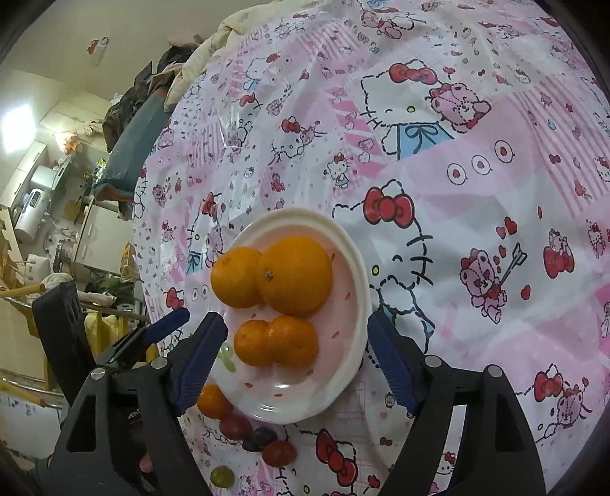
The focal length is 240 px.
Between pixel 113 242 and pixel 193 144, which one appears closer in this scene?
pixel 193 144

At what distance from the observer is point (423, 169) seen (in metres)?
0.15

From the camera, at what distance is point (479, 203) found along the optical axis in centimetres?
11.6

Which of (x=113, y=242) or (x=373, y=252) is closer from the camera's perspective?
(x=373, y=252)

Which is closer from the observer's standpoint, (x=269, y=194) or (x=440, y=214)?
(x=440, y=214)

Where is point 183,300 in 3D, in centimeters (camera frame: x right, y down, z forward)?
(-16.5, 6.9, 31.5)

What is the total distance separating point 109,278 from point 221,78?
2.18m

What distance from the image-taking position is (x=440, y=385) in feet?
0.19

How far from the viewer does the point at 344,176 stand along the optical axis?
0.20 m

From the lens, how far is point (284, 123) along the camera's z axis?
25.1 cm

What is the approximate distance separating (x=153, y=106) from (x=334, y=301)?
2.649 ft

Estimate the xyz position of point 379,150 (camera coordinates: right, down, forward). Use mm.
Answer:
(72, -89, 179)

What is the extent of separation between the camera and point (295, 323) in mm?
171

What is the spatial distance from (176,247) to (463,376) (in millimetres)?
409

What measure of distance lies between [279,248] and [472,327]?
149 mm

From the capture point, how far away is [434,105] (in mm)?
146

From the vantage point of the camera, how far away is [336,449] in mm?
140

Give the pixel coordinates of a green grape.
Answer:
(222,477)
